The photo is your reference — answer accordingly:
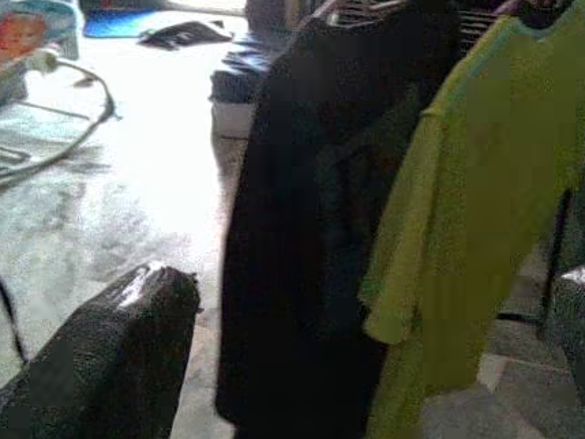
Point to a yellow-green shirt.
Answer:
(486, 199)

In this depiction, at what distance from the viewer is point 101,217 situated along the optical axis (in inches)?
55.12

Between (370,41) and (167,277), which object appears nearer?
(167,277)

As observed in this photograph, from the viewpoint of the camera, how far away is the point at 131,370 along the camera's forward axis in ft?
0.239

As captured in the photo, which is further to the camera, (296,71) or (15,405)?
(296,71)

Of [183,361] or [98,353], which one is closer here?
[98,353]

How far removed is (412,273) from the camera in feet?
1.517

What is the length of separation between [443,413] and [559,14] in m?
0.704

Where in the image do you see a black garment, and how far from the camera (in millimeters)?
(310, 228), 503 millimeters

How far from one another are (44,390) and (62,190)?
1539 mm

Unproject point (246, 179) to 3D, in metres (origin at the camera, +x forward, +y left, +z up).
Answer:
(0.435, 0.035, 0.030)

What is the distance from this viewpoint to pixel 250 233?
0.463m

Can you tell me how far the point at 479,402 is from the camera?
970mm

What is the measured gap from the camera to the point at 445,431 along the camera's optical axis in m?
0.921

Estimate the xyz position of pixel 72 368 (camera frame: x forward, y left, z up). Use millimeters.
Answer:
(67, 26, -18)

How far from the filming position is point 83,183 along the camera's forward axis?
1.529 m

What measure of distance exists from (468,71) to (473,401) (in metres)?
0.741

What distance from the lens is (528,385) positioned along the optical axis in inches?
39.62

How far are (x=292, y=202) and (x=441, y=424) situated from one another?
0.642 metres
